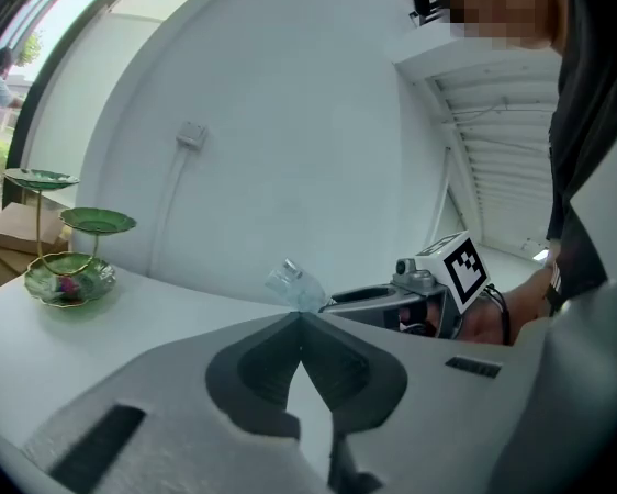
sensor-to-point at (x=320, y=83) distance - 0.554 m.
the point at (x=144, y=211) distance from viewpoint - 0.412 m.
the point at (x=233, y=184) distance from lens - 0.543 m.
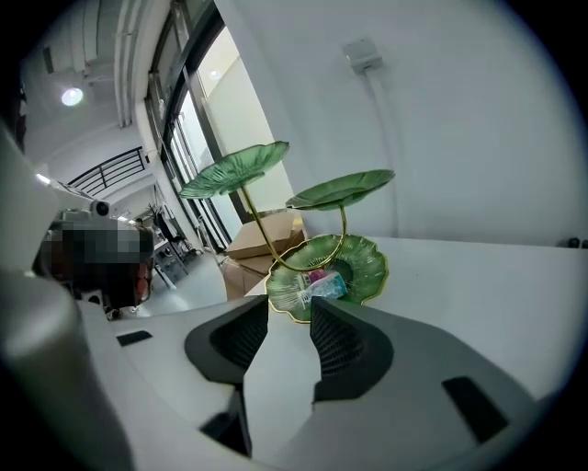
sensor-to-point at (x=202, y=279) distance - 2.072 m.
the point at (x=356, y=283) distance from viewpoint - 0.237 m.
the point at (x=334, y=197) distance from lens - 0.272 m.
